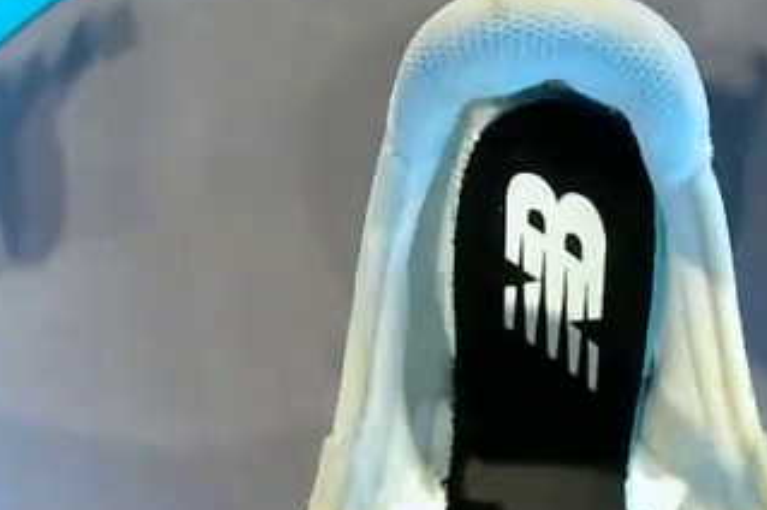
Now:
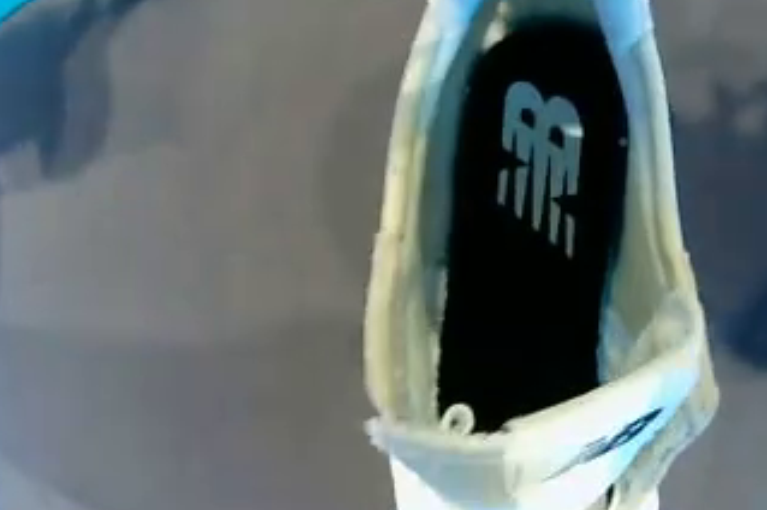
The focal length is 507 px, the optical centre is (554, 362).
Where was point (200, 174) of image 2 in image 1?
[166, 270]
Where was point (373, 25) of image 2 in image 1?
[342, 86]
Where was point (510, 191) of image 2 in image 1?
[520, 311]
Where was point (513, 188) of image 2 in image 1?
[522, 308]
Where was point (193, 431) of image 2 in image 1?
out of view
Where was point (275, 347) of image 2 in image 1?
[270, 459]
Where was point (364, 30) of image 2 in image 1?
[331, 92]
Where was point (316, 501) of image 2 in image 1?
out of view
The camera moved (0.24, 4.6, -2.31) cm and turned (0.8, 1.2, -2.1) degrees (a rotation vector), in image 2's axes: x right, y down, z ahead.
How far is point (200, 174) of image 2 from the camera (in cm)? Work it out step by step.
Match in image 1: (166, 270)
Lens distortion: too large to triangulate
Depth by eye ≈ 18.2 cm
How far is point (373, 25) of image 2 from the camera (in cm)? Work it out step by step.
Match in image 1: (342, 86)
Lens distortion: too large to triangulate
Depth by eye ≈ 17.3 cm
